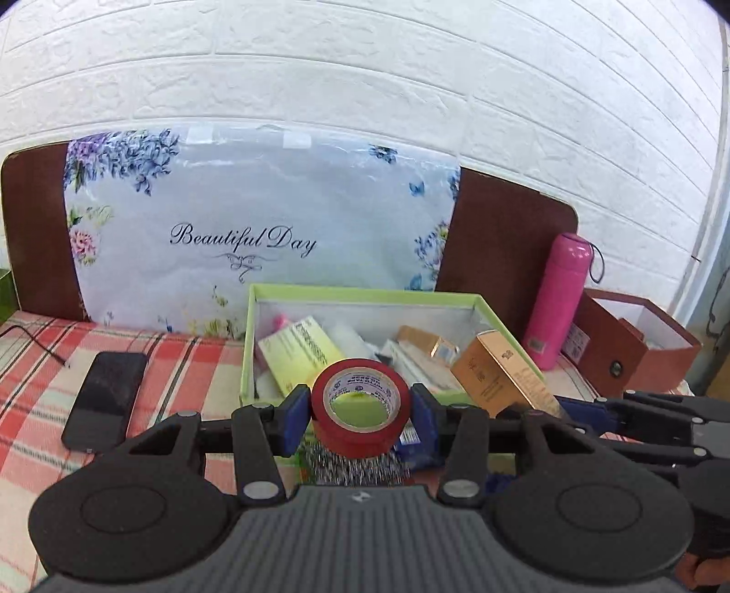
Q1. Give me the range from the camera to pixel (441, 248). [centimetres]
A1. about 40.4cm

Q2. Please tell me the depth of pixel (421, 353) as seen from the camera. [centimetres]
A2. about 35.2cm

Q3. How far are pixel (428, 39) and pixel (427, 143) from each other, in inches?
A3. about 5.2in

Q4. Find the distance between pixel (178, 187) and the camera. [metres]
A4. about 0.318m

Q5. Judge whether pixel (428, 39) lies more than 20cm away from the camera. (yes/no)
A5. yes

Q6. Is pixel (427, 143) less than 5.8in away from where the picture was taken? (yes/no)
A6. no

